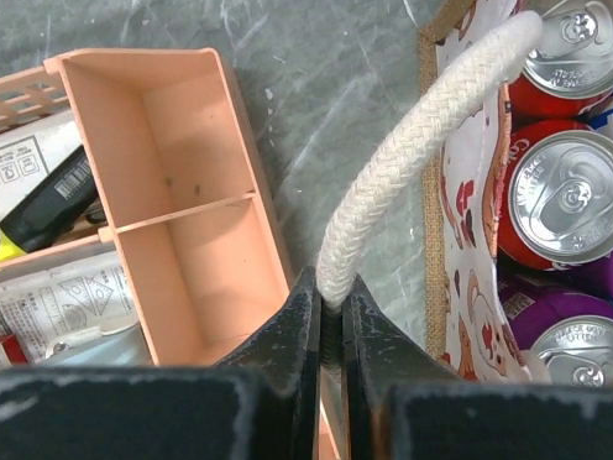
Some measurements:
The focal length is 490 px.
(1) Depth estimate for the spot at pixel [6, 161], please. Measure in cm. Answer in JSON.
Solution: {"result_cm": 27.8}
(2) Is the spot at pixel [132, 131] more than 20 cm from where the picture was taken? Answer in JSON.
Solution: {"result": true}
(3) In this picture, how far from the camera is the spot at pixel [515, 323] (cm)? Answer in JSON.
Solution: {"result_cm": 20.7}
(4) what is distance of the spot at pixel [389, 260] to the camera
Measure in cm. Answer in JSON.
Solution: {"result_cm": 30.9}
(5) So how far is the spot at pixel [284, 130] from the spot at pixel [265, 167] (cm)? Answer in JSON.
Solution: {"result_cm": 2.7}
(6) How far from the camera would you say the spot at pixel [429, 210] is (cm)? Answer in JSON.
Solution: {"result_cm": 30.0}
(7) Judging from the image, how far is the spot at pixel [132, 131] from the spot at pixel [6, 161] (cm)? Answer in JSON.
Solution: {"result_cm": 7.2}
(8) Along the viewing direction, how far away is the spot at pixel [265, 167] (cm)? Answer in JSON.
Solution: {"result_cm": 30.9}
